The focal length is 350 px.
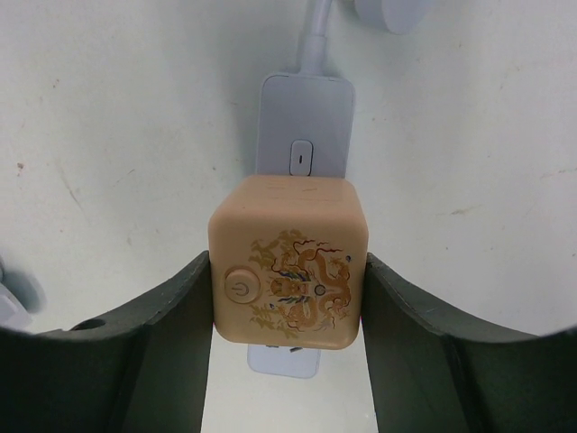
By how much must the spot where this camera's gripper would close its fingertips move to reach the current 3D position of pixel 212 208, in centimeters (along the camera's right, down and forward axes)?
(-4.7, -2.3, 6.3)

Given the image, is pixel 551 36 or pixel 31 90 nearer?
pixel 551 36

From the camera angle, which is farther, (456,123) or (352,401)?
(352,401)

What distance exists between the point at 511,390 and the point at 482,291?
0.189 m

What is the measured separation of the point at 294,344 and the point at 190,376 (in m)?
0.042

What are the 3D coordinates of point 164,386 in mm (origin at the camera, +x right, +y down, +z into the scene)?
(-30, 39, 81)

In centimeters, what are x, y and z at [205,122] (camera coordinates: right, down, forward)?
(-4.8, -5.3, 19.4)

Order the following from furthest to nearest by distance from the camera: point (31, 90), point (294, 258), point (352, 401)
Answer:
1. point (352, 401)
2. point (31, 90)
3. point (294, 258)

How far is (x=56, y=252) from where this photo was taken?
0.773ft

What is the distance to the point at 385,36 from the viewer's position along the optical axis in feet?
0.557

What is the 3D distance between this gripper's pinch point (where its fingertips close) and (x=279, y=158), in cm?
5.2

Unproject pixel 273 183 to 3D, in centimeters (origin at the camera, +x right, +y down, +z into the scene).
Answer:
(-0.8, -1.5, 15.1)

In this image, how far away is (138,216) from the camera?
0.721 feet

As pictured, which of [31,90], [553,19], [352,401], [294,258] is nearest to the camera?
[294,258]

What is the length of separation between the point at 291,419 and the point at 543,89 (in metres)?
0.268

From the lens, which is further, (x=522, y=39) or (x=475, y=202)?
(x=475, y=202)

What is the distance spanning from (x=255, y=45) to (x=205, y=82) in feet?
0.108

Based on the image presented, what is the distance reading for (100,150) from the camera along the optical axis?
206 millimetres

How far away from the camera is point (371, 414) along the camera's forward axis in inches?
10.17

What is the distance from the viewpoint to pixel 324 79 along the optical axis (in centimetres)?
15.9

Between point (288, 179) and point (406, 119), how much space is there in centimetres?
7.3

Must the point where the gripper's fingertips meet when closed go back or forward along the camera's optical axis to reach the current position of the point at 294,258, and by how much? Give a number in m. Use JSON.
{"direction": "back", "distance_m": 0.031}

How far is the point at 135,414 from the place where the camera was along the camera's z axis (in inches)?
2.80

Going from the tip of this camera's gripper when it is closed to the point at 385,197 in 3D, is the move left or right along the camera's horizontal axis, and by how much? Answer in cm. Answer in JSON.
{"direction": "right", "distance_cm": 5.3}

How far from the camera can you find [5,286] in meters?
0.251

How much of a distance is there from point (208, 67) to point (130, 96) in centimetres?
4.8

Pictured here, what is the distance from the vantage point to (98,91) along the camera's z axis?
0.194m
